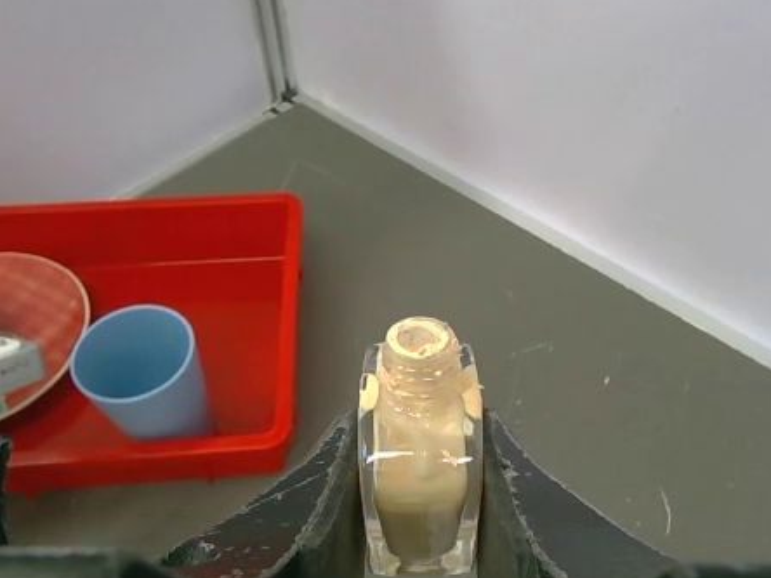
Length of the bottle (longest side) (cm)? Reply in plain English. Along its longest axis, the bottle measures 4.5cm.
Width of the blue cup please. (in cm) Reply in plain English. The width across the blue cup works out to 8.5cm.
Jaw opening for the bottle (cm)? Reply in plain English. The width of the bottle is 2.0cm.
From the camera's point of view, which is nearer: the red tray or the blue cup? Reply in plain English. Depth-wise, of the red tray and the blue cup, the nearer is the blue cup.
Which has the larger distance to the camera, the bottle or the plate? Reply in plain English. Out of the bottle and the plate, the one further from the camera is the plate.
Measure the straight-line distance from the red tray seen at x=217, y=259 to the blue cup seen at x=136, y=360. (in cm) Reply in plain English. Straight-line distance, the red tray seen at x=217, y=259 to the blue cup seen at x=136, y=360: 21.5cm.
